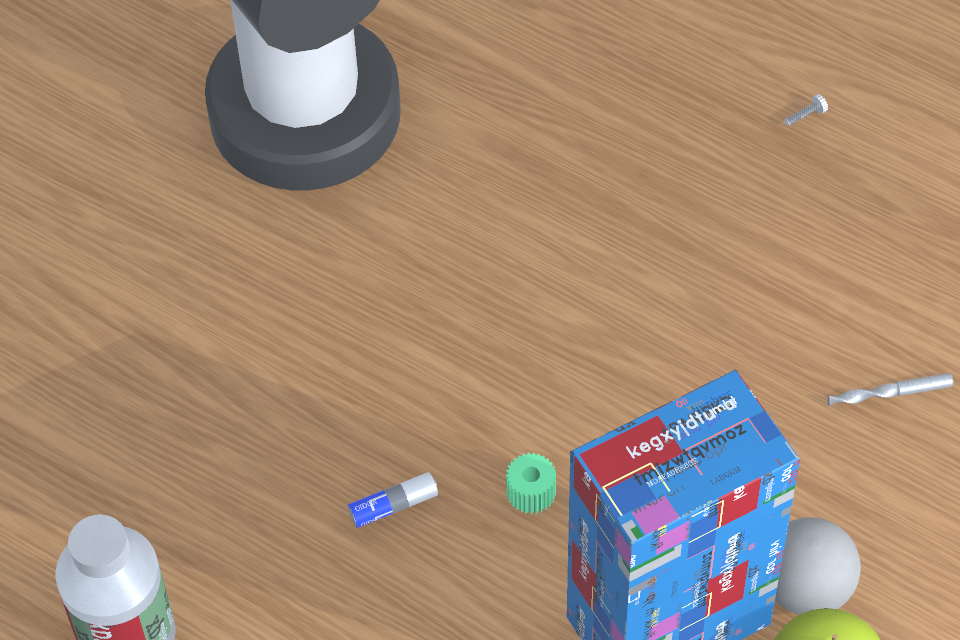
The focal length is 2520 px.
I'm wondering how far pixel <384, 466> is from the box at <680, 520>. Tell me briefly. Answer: Looks like 28cm.
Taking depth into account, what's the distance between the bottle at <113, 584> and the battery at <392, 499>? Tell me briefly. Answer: Roughly 18cm.
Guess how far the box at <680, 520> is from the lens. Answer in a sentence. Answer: Its depth is about 121cm.
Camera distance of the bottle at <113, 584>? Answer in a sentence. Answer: It's roughly 130cm from the lens.
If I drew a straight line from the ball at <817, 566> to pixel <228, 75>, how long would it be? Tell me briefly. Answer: About 48cm apart.
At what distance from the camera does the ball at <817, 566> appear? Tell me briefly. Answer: Roughly 134cm.
